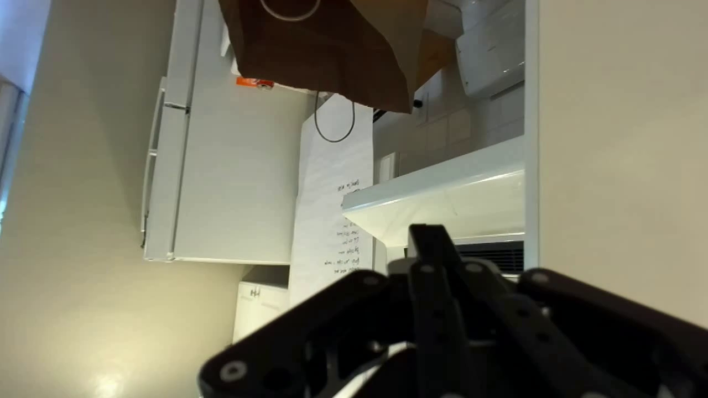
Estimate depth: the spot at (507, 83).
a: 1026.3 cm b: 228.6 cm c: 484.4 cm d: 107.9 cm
d
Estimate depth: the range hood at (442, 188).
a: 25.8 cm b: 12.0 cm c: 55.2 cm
c
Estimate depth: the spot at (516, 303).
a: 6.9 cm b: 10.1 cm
b
